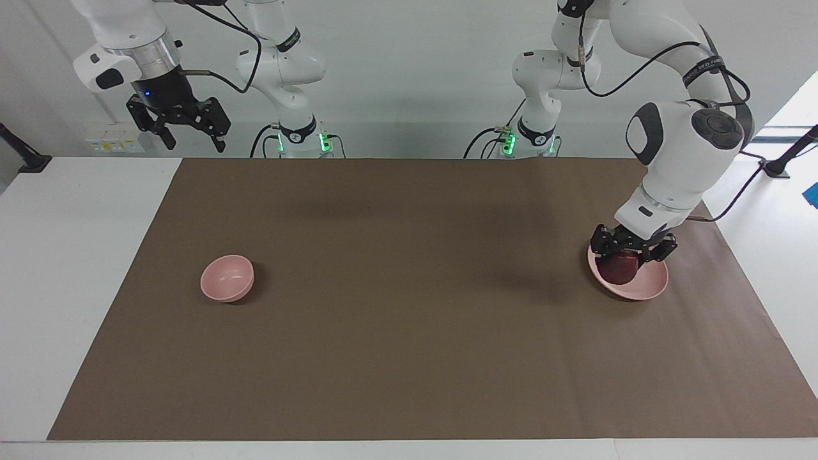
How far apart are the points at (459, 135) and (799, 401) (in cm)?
155.5
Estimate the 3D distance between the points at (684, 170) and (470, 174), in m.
0.68
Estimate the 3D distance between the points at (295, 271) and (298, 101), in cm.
55.3
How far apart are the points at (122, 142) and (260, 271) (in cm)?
143.1
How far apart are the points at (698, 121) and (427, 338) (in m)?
0.64
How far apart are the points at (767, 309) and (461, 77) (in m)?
1.33
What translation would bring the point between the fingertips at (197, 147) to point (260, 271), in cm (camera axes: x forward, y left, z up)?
28.1, -0.8, -25.4
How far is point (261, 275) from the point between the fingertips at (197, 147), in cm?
38.0
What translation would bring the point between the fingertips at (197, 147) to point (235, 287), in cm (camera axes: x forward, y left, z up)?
24.8, 4.1, -29.0
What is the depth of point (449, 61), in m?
1.67
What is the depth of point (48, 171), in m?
1.18
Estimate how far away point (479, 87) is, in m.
1.77
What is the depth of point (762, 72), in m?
1.74
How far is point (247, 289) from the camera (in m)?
0.94
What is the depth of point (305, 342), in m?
0.89
